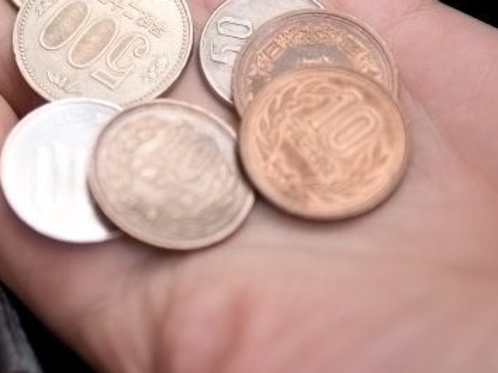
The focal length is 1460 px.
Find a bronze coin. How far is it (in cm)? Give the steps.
Position in the image: (324, 142)
Endpoints: (238, 135), (408, 149)
Size in the image = √((408 − 238)² + (149 − 135)²) = 171 px
Physical size ≈ 2.4 cm
Distance from the camera = focal length × physical size / size in the image = 1460 × 2.4 / 171 = 20.5 cm
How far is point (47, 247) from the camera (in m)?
0.20
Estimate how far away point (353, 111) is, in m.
0.20
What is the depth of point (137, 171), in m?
0.20
